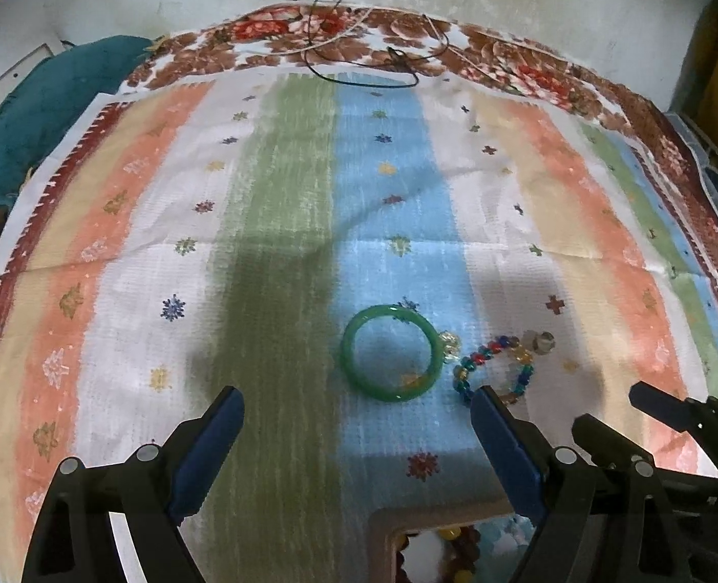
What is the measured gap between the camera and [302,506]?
0.161 meters

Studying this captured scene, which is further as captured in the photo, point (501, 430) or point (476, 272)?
point (476, 272)

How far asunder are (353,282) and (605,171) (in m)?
0.530

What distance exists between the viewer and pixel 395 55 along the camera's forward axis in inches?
20.34

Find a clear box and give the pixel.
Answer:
[381,553]

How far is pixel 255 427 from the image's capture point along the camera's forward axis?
0.610 feet

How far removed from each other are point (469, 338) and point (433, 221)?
0.385 feet

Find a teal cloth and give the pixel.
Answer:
(28, 122)

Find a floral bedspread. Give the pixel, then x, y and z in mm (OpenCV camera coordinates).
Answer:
(530, 66), at (425, -568, 549)

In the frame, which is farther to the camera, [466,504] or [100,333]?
[100,333]

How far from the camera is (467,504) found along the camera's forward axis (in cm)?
16.2

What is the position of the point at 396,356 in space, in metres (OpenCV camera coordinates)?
(0.027, 0.047, 0.224)

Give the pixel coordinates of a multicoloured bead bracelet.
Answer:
[497,370]

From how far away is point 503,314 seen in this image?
245 mm

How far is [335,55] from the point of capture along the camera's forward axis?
503 mm

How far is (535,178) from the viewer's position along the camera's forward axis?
0.351 meters

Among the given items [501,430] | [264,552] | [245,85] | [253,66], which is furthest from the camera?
[253,66]

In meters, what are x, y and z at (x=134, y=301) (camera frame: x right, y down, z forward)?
(-0.193, 0.006, 0.221)

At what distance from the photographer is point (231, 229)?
26.8 cm

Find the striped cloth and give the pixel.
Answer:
(269, 236)

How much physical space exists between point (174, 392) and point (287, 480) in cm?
10.1

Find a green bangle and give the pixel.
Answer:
(391, 351)

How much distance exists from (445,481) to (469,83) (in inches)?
24.99
